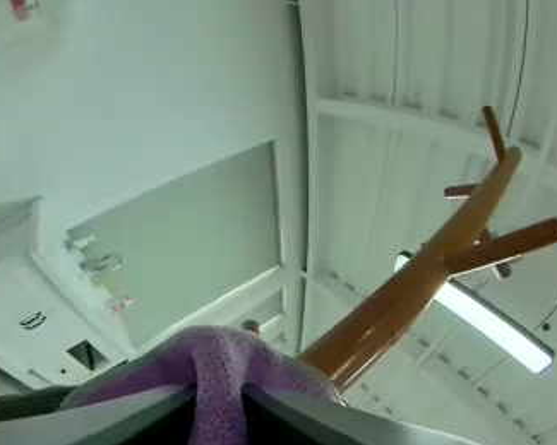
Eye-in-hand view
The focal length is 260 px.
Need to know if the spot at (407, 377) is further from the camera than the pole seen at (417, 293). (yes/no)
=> yes
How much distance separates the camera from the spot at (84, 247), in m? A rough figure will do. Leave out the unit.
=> 1.36
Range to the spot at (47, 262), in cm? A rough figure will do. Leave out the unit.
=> 79
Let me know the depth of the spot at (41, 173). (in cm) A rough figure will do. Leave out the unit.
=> 102
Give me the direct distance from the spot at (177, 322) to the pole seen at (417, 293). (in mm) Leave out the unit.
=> 2671
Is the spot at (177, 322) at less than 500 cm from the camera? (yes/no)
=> yes
